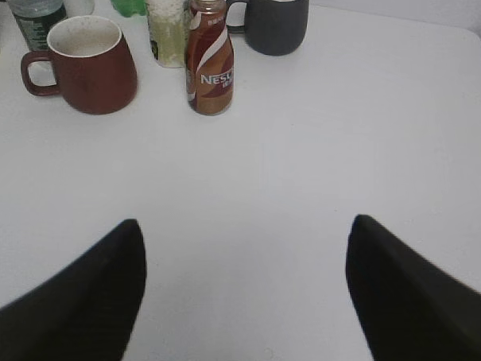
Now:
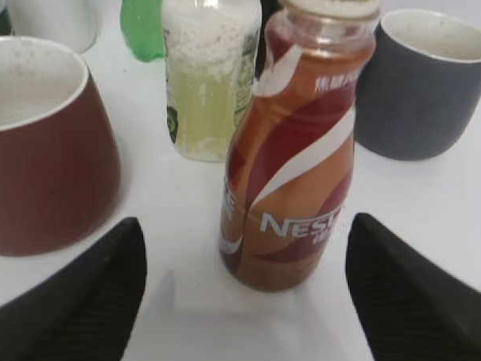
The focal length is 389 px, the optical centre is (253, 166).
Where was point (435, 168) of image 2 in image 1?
[293, 58]
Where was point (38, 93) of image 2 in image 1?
[92, 41]
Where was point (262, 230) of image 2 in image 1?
[202, 82]
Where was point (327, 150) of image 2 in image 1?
[218, 46]
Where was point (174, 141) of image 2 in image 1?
[157, 59]
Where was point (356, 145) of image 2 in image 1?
[253, 51]
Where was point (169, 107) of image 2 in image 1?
[152, 41]
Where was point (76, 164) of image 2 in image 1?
[123, 68]
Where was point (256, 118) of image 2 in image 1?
[191, 38]
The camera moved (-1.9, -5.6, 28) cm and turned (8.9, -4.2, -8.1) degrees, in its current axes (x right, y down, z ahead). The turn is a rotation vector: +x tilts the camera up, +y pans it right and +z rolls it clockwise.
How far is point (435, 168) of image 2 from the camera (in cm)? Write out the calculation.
In image 1: (293, 58)
Lens distortion: small
Corrected for the turn = (293, 58) rotated by (-8.9, 4.2, 8.1) degrees = (331, 128)
Shift in x = 331 - 435 = -104 px
Pixels from centre = 331 - 253 = 78 px
Depth = (focal length × move right - pixels from centre × move ahead) / shift = (389 × (-1.9) - 78 × 28) / (-104) = (-739.1 - 2184) / (-104) = -2923.1 / (-104) = 28.1 cm
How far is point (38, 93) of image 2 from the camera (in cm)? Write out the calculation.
In image 1: (92, 41)
Lens distortion: small
Corrected for the turn = (92, 41) rotated by (-8.9, 4.2, 8.1) degrees = (144, 89)
Shift in x = 144 - 38 = 106 px
Pixels from centre = 144 - 253 = -109 px
Depth = (focal length × move right - pixels from centre × move ahead) / shift = (389 × (-1.9) - (-109) × 28) / 106 = (-739.1 - (-3052)) / 106 = 2312.9 / 106 = 21.8 cm
